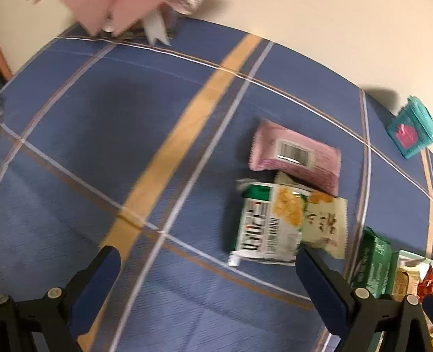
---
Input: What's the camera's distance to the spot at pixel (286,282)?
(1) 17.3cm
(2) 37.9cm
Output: (1) 17.3cm
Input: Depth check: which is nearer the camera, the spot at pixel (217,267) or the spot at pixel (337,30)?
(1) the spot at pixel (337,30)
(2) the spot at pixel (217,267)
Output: (2) the spot at pixel (217,267)
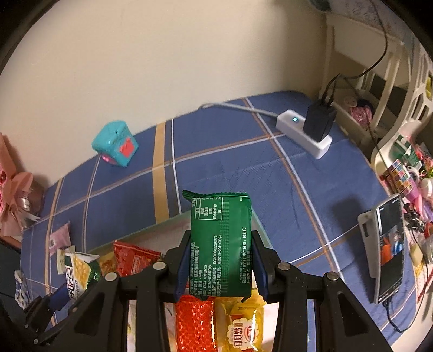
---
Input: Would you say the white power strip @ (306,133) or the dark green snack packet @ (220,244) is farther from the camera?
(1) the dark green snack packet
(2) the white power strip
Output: (2) the white power strip
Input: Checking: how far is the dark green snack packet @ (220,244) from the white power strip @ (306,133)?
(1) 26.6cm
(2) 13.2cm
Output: (1) 26.6cm
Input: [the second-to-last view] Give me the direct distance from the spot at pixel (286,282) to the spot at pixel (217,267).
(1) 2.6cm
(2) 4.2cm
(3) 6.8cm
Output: (3) 6.8cm
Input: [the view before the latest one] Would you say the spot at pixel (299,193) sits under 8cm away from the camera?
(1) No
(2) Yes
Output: (1) No
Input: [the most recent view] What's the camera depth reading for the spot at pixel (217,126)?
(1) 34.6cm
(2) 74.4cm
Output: (1) 34.6cm
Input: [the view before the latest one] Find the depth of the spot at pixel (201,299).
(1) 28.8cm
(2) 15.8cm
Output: (2) 15.8cm
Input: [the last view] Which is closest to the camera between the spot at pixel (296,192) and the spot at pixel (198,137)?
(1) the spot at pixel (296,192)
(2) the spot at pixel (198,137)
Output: (1) the spot at pixel (296,192)
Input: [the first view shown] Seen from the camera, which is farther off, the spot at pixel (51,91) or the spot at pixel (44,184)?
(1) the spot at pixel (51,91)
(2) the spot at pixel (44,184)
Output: (1) the spot at pixel (51,91)
